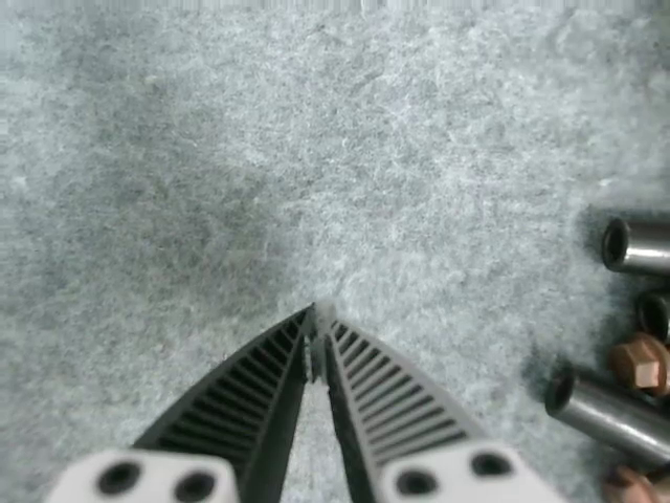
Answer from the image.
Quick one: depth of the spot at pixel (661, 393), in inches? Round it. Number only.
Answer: 6
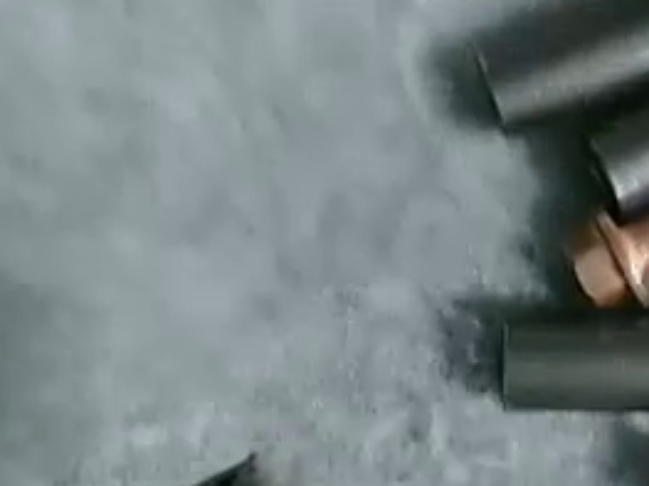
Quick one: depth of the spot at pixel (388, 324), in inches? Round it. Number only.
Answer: 8
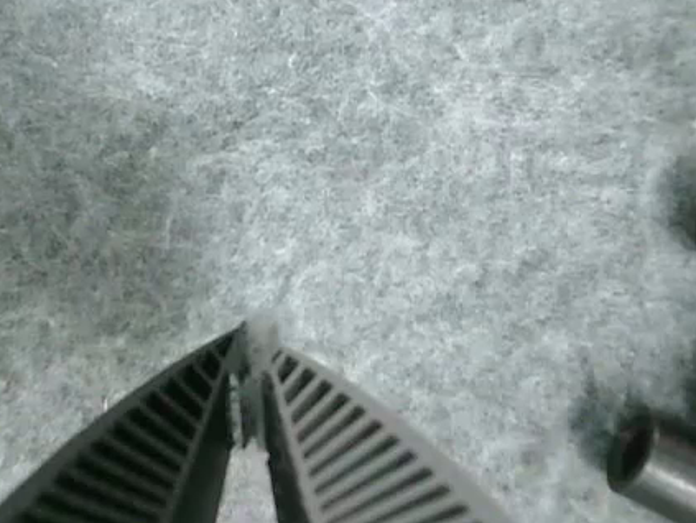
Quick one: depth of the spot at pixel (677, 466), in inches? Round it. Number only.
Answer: 6
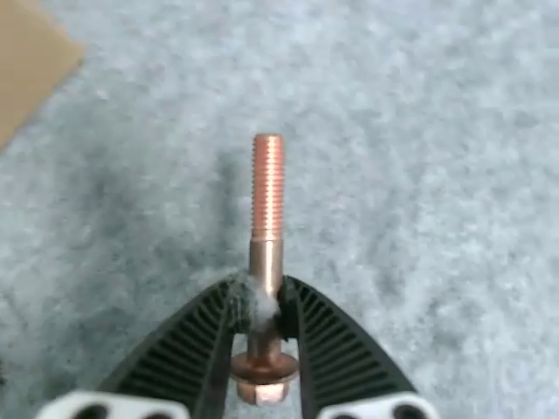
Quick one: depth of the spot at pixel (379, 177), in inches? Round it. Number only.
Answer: 6
